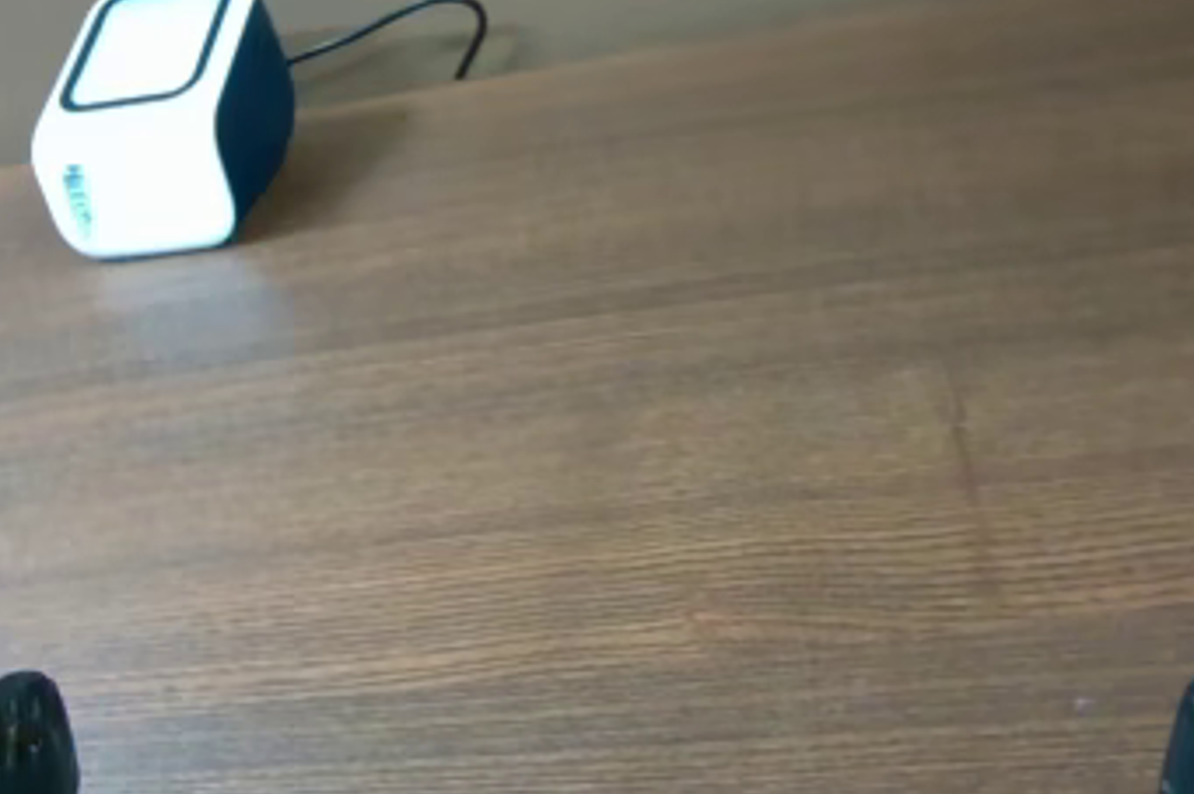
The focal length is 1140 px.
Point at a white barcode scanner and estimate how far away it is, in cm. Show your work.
Location: (166, 120)
Edge pixels: (31, 134), (291, 94)
Size in pixels = √((291 − 31)² + (134 − 94)²) = 263 px
Real size ≈ 11.3 cm
Distance from the camera = focal length × real size ÷ size in pixels = 1140 × 11.3 ÷ 263 = 49.0 cm
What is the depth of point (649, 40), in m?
0.603
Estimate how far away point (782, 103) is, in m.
0.508
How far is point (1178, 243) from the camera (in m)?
0.370
